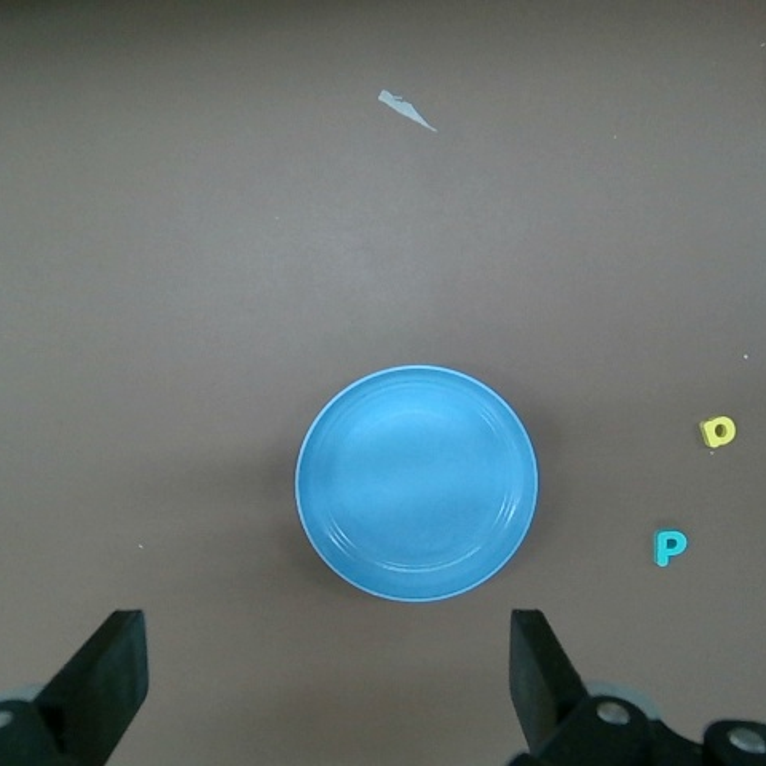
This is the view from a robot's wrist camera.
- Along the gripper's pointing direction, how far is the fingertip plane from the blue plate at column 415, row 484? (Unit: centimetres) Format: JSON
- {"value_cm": 35.4}
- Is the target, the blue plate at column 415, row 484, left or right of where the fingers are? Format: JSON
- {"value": "right"}
